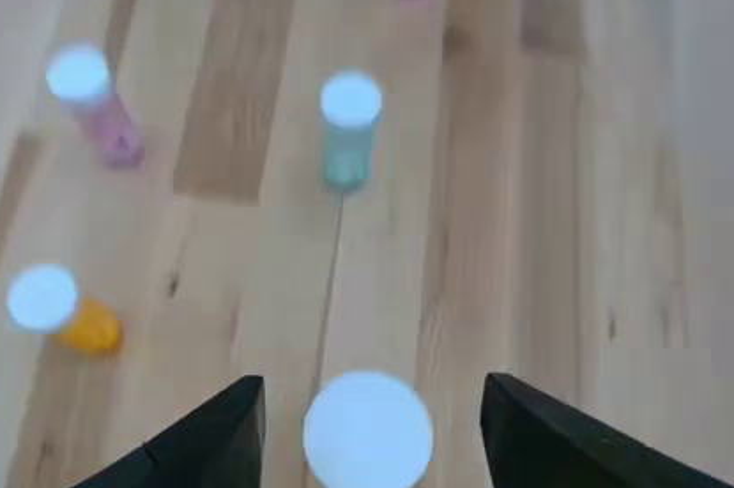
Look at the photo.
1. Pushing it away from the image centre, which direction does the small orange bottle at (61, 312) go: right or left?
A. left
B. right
A. left
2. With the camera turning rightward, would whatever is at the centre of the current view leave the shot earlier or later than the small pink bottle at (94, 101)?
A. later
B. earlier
A. later
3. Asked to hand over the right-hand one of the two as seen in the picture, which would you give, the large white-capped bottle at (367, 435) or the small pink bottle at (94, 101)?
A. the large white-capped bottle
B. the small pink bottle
A. the large white-capped bottle
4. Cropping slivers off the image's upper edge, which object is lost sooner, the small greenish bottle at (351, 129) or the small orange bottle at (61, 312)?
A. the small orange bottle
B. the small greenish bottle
B. the small greenish bottle
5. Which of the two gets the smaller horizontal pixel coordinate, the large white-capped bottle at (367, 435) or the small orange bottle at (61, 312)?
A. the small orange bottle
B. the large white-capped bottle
A. the small orange bottle
